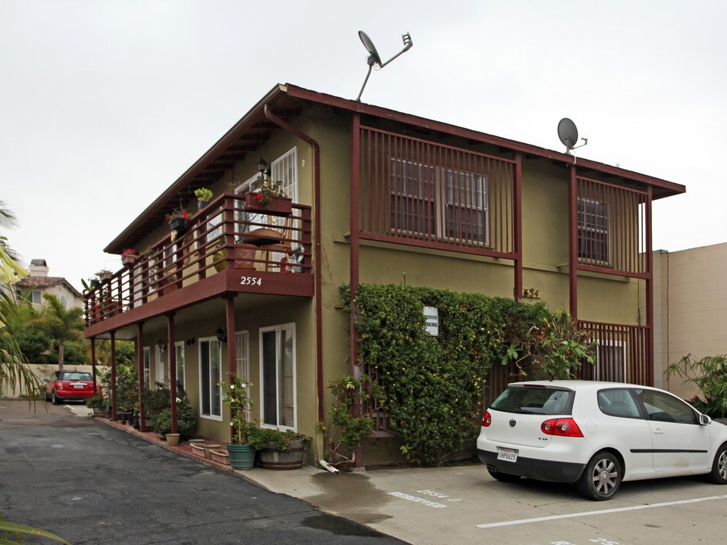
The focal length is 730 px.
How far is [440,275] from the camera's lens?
12.9 metres

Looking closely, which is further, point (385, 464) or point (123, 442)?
point (123, 442)

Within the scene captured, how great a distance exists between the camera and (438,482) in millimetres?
10253

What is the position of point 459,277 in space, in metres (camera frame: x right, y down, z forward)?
(1.73, 0.09, 13.08)

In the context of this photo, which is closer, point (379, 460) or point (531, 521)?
point (531, 521)

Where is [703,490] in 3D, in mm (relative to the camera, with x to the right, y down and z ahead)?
(4570, 2933, 9684)

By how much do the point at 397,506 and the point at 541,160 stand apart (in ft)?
27.5

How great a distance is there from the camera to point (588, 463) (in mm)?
8677

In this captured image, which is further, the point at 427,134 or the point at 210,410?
the point at 210,410

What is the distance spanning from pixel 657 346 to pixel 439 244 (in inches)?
252

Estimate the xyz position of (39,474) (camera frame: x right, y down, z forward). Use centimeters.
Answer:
(-475, 296, 1077)

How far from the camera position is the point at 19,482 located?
10.1 m

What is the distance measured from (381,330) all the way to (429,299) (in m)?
1.16

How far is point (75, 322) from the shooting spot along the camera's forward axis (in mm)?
41523

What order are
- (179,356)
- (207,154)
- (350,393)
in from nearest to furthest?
(350,393) < (207,154) < (179,356)

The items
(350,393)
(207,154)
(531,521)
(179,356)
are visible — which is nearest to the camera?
(531,521)

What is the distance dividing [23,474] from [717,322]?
12.7m

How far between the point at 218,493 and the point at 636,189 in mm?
10677

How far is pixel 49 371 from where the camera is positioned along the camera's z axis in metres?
36.3

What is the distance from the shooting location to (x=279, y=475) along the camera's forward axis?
412 inches

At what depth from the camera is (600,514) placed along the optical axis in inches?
319

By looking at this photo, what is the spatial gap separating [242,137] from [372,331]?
15.3 ft

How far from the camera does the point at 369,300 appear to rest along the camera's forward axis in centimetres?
1131
